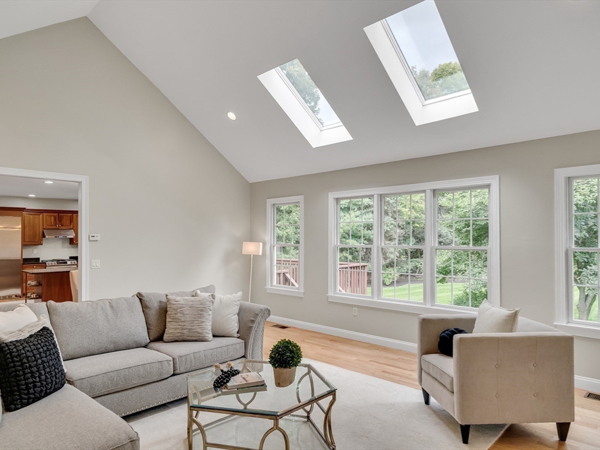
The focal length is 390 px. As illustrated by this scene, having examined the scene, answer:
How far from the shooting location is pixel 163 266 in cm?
550

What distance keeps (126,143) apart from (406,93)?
3.61 meters

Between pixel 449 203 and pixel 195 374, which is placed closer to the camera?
pixel 195 374

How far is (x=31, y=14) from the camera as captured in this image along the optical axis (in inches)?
149

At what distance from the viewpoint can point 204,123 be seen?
5747 millimetres

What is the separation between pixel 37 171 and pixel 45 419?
343 cm

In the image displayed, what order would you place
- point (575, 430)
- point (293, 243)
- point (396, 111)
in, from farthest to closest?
point (293, 243), point (396, 111), point (575, 430)

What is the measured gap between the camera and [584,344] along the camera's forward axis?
3.62m

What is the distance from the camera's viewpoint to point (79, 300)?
15.5 ft

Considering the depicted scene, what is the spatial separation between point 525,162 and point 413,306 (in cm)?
201

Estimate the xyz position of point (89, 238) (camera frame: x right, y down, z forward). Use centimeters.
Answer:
(-260, 16, 475)

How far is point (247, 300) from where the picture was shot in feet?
22.1

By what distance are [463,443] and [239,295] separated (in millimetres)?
2200

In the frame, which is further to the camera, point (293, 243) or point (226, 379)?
point (293, 243)

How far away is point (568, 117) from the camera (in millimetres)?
3550

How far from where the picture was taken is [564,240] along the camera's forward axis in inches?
146

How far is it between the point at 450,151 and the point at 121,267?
170 inches

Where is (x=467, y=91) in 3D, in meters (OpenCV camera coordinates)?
(1.68, -1.34, 3.92)

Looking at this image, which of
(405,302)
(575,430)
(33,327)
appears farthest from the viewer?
(405,302)

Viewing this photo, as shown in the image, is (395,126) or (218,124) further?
(218,124)

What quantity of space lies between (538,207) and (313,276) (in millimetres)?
3083

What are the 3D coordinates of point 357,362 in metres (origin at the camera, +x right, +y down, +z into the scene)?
(0.64, 1.54, 4.34)

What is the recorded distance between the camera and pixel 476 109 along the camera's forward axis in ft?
12.5
